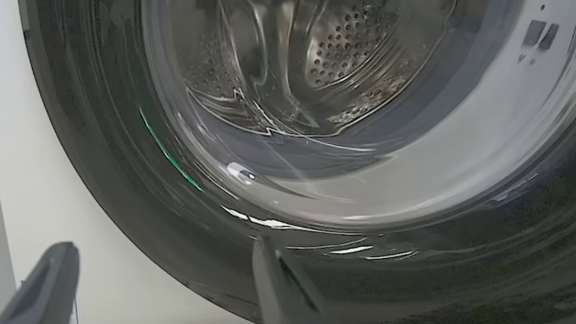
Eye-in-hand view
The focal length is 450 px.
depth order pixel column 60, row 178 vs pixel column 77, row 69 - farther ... Pixel column 60, row 178
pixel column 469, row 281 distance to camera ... 43.8 centimeters
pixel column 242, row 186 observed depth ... 42.9 centimeters
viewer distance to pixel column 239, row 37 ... 39.9 centimeters
